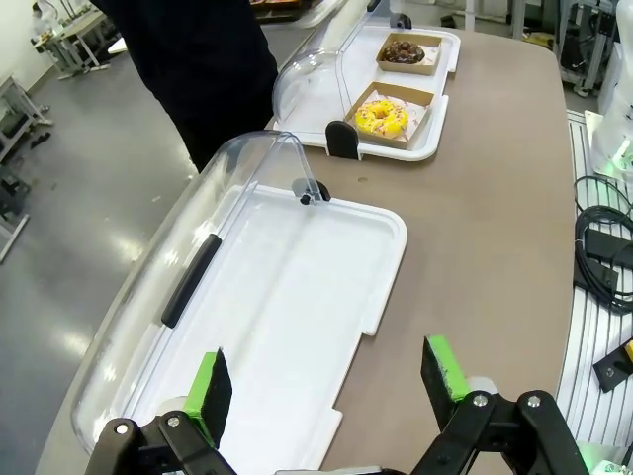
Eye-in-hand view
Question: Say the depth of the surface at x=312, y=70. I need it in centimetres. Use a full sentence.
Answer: The surface at x=312, y=70 is at a depth of 51.4 cm.

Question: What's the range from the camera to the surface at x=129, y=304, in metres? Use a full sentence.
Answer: Measured from the camera, the surface at x=129, y=304 is 0.334 m away.

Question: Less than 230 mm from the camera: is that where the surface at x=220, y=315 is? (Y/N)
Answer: N.

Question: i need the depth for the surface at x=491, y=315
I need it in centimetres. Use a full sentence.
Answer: The range from the camera to the surface at x=491, y=315 is 42.1 cm.

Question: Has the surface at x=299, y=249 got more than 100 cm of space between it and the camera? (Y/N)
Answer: N.

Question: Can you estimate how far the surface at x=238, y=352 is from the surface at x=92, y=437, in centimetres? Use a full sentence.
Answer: A string stretched from the surface at x=92, y=437 to the surface at x=238, y=352 would measure 23.2 cm.

